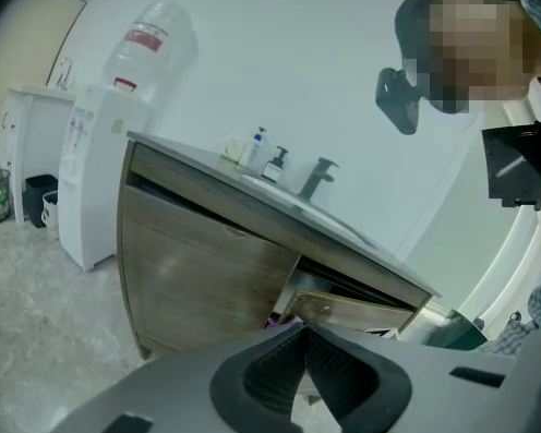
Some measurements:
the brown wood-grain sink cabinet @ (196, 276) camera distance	31.6 centimetres
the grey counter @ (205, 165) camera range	25.9 centimetres
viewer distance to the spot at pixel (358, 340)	6.6 centimetres
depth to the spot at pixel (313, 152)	68.9 centimetres
